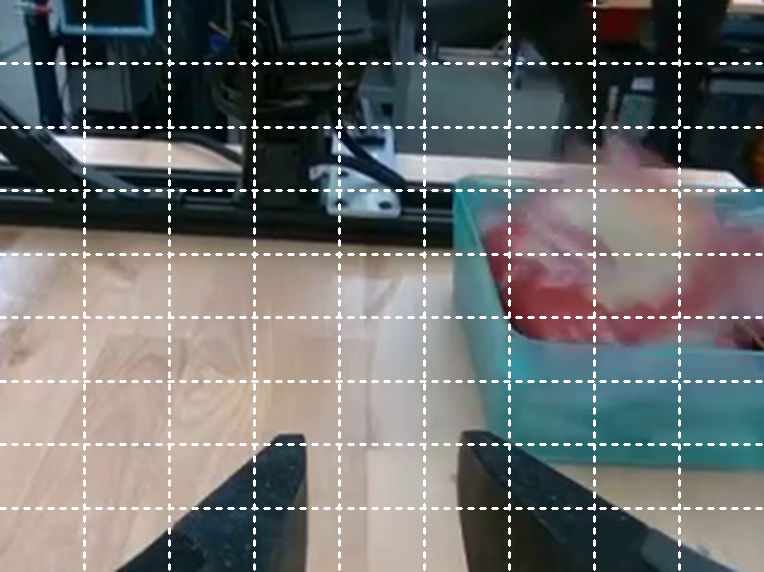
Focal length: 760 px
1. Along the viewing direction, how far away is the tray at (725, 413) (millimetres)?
It's about 314 mm away.
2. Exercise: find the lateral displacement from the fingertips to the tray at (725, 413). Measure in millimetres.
That's 164 mm right.
